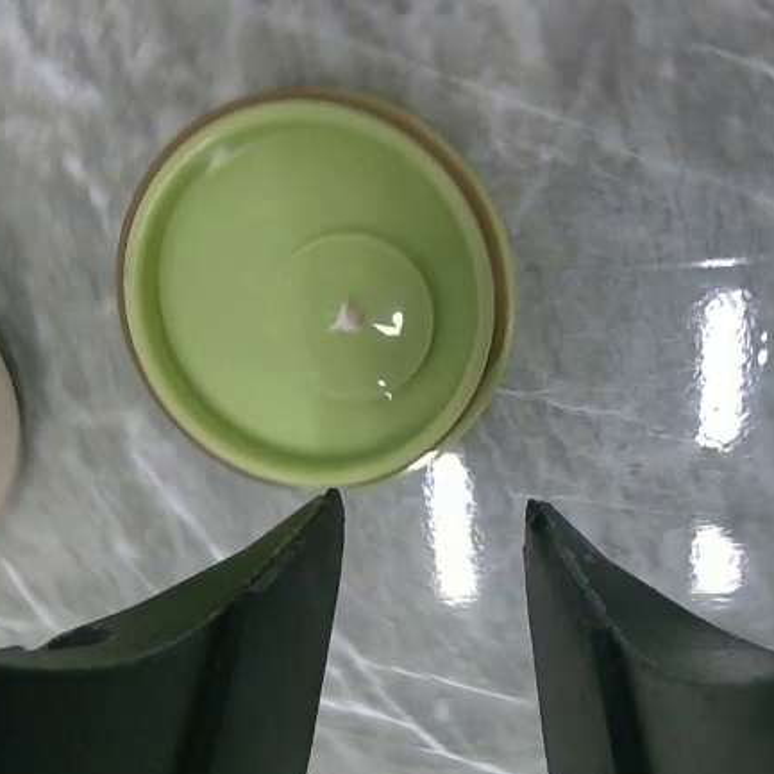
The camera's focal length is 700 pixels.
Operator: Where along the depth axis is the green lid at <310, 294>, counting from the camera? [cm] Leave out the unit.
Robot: 19.5
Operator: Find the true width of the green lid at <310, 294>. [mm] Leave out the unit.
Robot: 104
